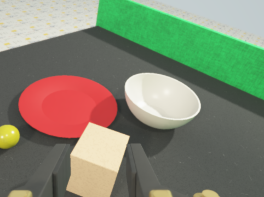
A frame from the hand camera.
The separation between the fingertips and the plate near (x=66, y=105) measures 0.43 metres.
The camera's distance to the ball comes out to 0.39 metres.
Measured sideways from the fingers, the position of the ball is 0.17 metres left.
